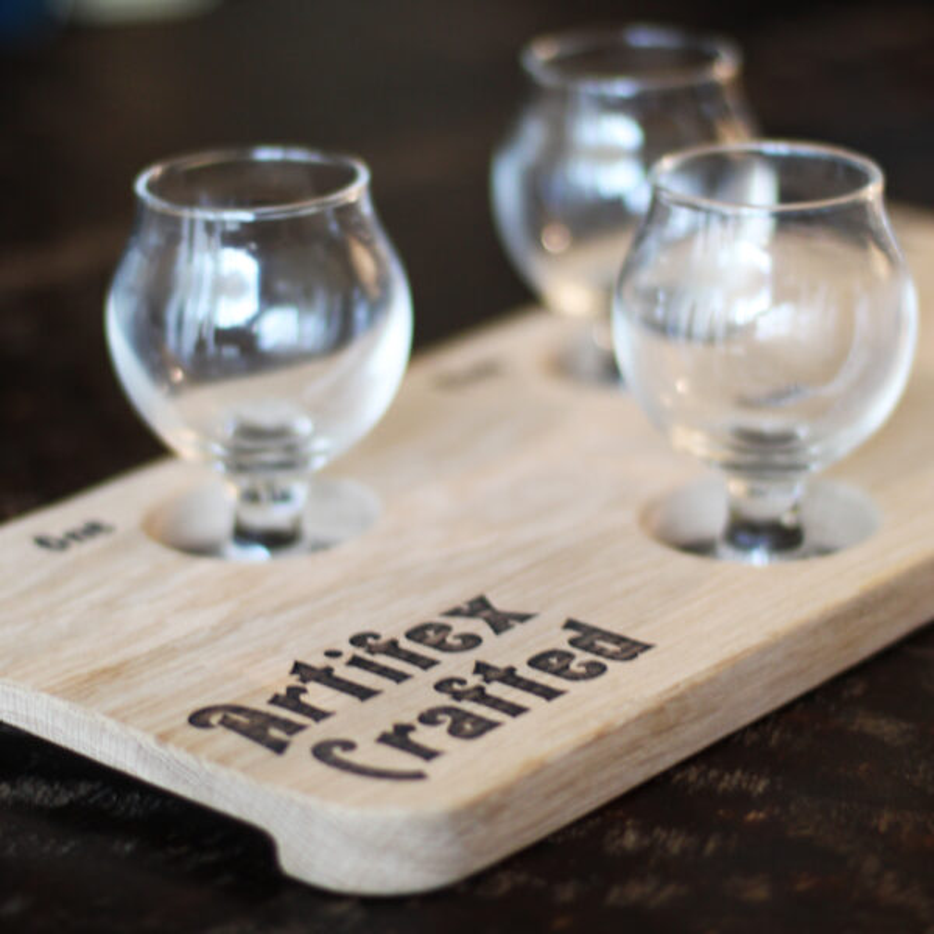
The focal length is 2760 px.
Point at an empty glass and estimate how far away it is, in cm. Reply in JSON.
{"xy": [766, 335], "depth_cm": 58.9}
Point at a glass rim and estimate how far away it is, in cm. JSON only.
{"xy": [251, 158], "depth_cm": 63.9}
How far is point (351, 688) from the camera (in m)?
0.55
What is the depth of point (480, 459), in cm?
66.7
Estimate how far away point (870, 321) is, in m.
0.59
